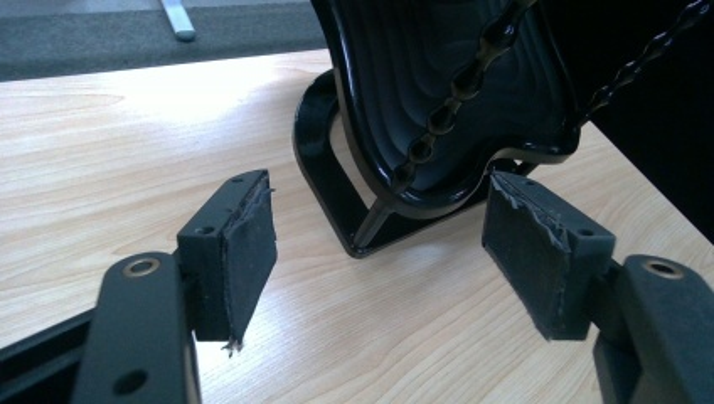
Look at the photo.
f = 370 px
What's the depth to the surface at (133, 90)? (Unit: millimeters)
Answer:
376 mm.
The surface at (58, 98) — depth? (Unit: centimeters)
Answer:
It's 34.4 cm away.
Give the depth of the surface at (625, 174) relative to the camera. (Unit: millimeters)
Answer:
567 mm from the camera.
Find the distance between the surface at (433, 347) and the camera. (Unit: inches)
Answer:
About 12.8 in from the camera.
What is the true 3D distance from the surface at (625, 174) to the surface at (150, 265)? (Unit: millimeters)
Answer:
About 678 mm, straight-line.
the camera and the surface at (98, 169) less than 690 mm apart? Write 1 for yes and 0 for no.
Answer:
1
